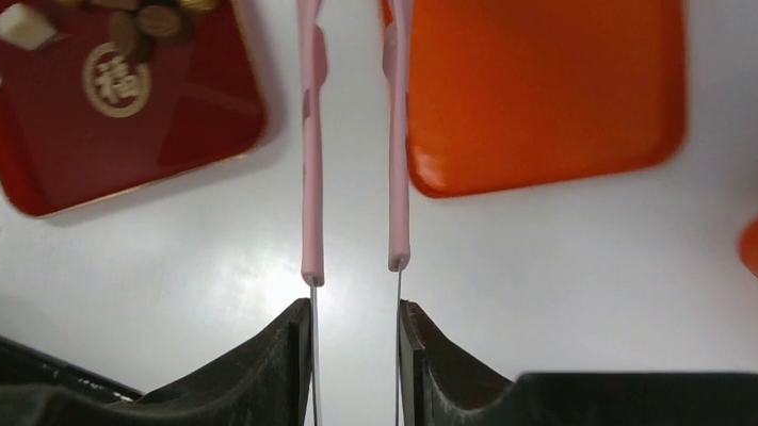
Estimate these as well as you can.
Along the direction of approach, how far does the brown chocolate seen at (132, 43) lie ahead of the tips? Approximately 25.0 centimeters.
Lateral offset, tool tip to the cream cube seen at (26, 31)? 25.7 centimeters to the left.
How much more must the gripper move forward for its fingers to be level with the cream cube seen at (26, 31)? Approximately 26.5 centimeters.
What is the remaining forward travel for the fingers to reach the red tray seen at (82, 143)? Approximately 22.6 centimeters.
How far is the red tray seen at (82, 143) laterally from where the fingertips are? 23.3 centimeters to the left.
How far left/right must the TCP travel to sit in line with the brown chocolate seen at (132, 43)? 17.2 centimeters to the left.
